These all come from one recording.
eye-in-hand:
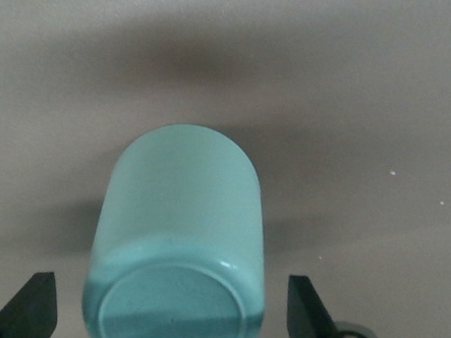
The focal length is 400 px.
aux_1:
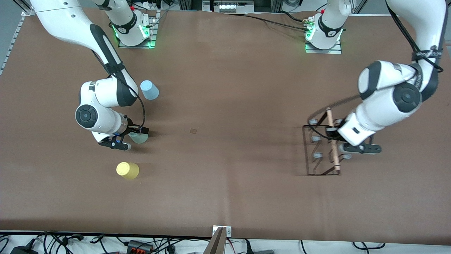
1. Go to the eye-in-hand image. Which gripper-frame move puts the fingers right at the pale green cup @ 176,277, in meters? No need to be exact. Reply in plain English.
0.00 m right, 0.03 m up and 0.05 m back to get there.
